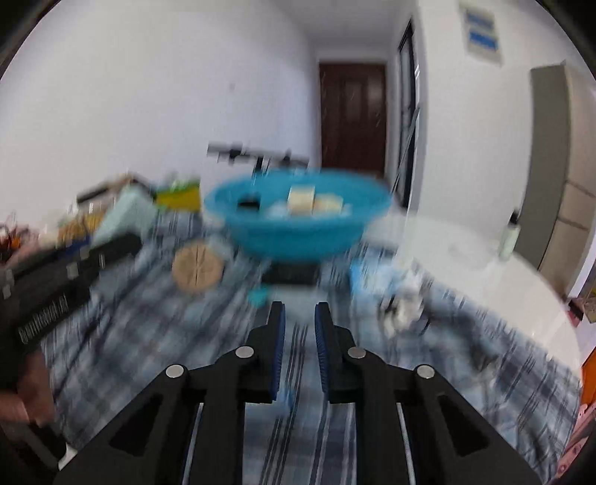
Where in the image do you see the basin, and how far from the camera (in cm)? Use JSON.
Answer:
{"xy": [298, 235], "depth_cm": 30.2}

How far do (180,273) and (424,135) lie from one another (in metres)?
1.656

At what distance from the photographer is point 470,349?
7.33 inches

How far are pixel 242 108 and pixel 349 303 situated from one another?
1590 millimetres

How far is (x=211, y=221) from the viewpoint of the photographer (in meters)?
0.552

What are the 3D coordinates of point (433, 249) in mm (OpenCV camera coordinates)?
(276, 0, 407)

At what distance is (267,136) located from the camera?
1.838 metres

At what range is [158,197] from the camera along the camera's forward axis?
55.8 centimetres

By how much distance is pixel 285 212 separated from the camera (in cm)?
46.2

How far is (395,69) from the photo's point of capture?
229.2 cm

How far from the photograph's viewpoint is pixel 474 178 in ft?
3.983

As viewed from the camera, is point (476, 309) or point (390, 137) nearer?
point (476, 309)

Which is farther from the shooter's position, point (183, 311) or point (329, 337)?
point (183, 311)

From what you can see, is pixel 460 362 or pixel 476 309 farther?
pixel 476 309

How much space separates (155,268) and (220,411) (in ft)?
1.210

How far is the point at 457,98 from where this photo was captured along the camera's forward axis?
38.49 inches

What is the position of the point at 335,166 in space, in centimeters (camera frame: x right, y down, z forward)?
(71.4, -156.1, 407.0)

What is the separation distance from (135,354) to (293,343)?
202 millimetres
